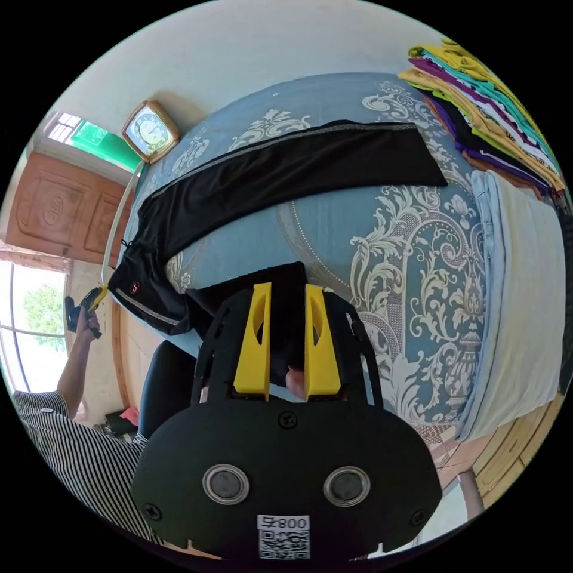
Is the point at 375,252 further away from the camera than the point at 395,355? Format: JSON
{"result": true}
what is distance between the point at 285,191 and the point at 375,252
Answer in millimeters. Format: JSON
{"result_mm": 173}
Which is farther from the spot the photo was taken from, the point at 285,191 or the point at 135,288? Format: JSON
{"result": "point at 135,288"}
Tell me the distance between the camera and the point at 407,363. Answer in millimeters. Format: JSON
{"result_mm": 160}
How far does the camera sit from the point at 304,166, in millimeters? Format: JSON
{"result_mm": 238}
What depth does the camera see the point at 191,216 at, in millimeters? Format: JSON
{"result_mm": 346}
